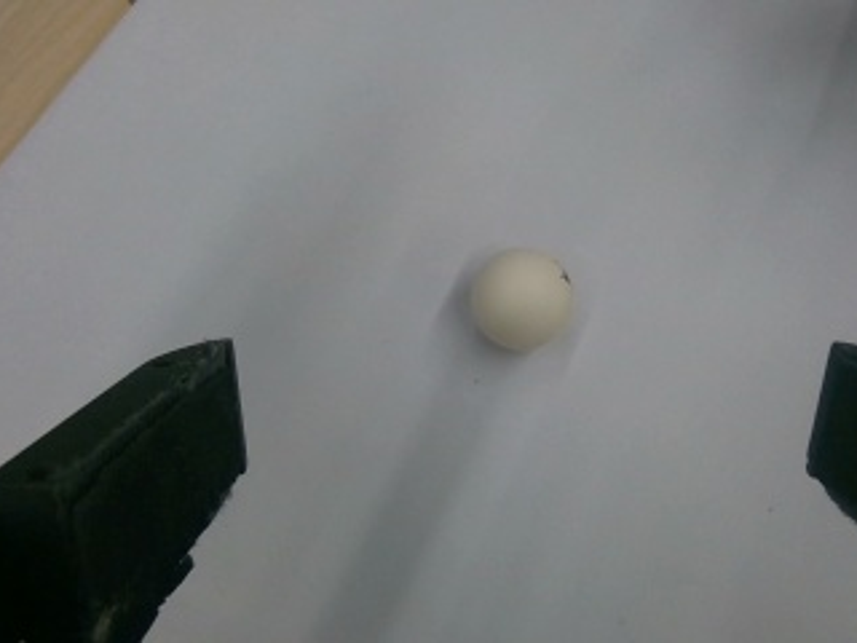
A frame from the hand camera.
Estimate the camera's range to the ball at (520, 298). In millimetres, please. around 218 mm
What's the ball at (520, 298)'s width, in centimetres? around 4.3 cm
